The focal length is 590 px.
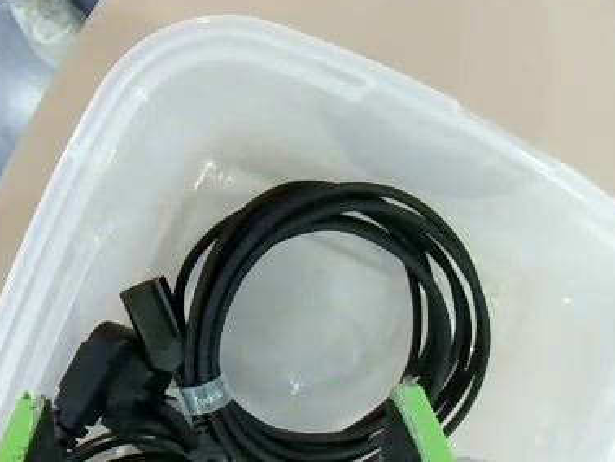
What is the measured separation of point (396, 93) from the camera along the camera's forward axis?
5.85 inches

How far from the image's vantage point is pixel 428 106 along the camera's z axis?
5.88 inches

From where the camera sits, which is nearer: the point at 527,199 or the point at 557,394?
the point at 527,199

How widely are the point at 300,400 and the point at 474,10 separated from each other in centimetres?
20.5

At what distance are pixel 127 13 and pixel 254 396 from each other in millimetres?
184

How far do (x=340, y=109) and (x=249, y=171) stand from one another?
89 millimetres

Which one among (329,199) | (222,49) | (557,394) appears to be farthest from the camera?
(557,394)

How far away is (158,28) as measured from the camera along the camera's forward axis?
0.251 meters

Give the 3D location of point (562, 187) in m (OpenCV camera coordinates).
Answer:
(0.073, -0.012, 0.157)

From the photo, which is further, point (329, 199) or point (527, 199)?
point (329, 199)

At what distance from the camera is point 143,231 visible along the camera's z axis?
232 millimetres

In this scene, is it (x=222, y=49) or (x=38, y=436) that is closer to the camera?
(x=38, y=436)

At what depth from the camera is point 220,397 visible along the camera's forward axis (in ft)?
0.657

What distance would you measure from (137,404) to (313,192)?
0.103 m

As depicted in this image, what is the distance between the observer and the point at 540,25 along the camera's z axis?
277 millimetres

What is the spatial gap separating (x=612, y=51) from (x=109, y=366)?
0.294 metres

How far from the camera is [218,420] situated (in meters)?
0.200

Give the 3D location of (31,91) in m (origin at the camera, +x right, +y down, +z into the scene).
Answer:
(-0.534, -0.280, 1.050)

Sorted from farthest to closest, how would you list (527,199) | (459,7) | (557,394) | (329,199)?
(557,394) → (459,7) → (329,199) → (527,199)

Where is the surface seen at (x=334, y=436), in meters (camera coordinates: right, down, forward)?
(0.012, 0.079, 0.220)

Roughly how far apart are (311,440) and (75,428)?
8.9cm

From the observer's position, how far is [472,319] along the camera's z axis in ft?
0.847

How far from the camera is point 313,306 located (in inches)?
10.25
